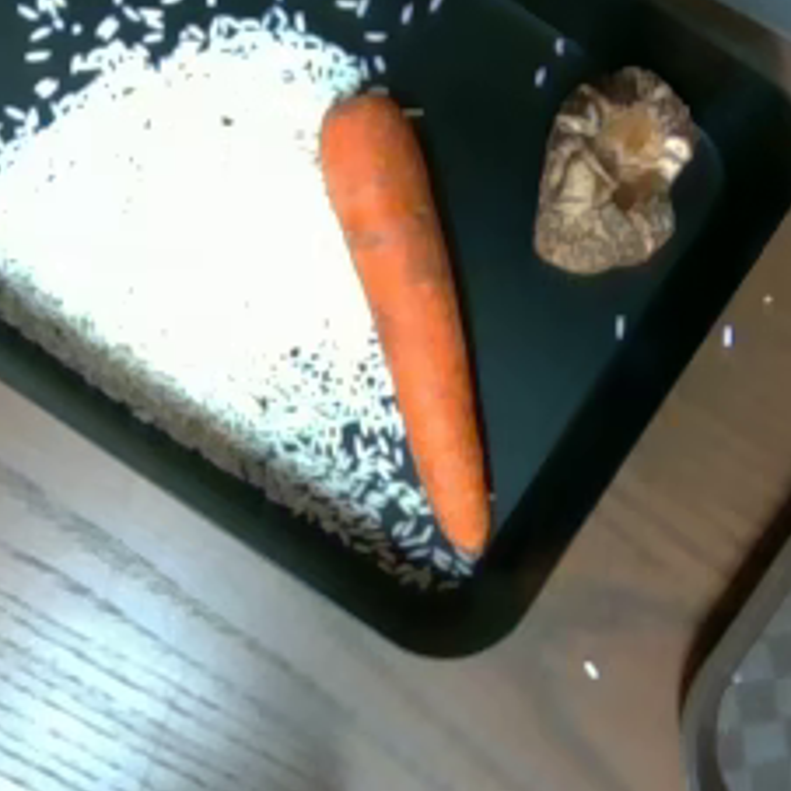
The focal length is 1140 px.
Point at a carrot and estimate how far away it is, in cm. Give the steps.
Position in the image: (365, 148)
Opposite edges: (350, 99), (489, 528)
Apparent span = √((489 − 350)² + (528 − 99)²) = 451 px
Real span ≈ 13.1 cm
Distance from the camera = focal length × real span ÷ apparent span = 1140 × 13.1 ÷ 451 = 33.1 cm
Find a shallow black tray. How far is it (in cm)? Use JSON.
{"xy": [575, 383], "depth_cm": 34.6}
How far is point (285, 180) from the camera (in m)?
0.348
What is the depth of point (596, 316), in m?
0.348
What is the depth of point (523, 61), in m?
0.353
